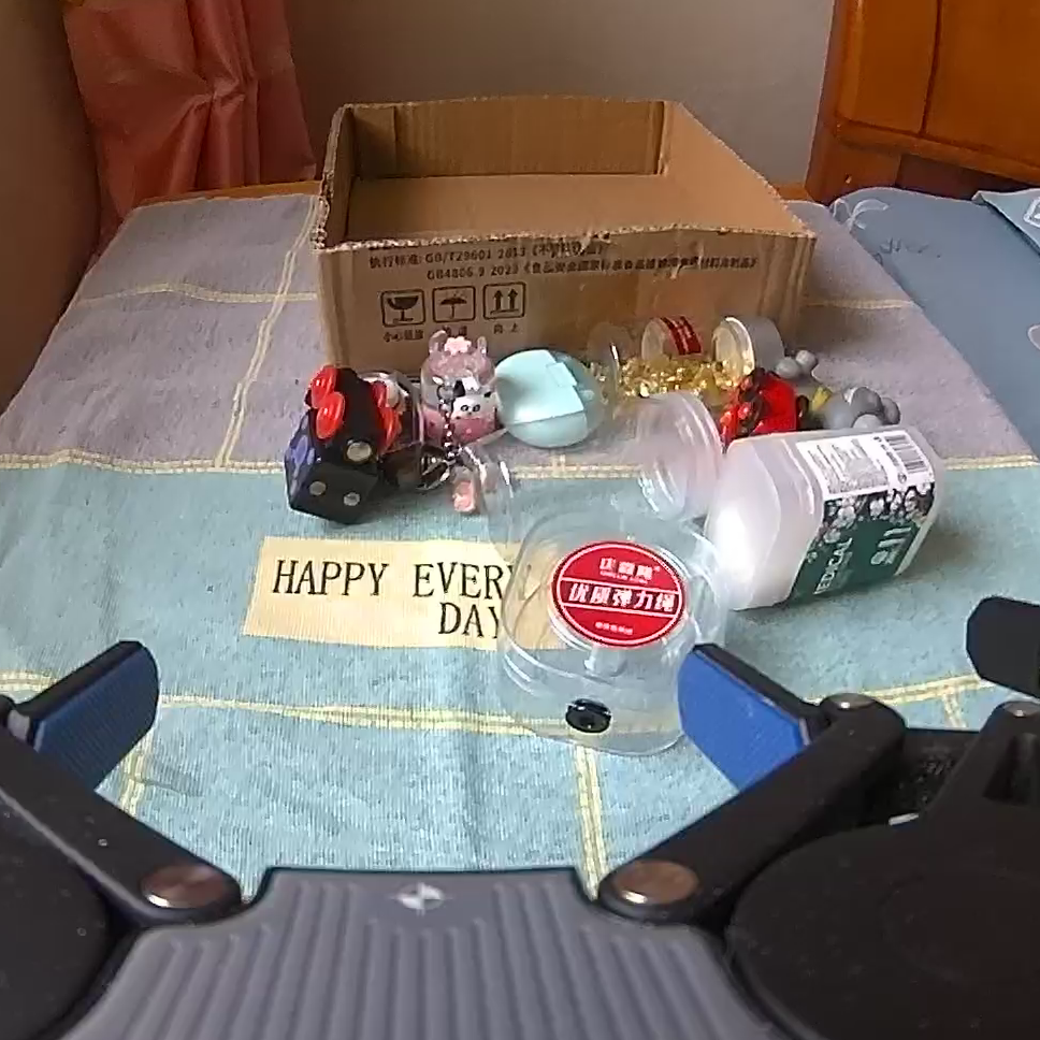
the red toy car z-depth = 30.2 centimetres
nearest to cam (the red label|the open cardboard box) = the red label
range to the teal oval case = 35.5 centimetres
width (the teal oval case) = 4.7 centimetres
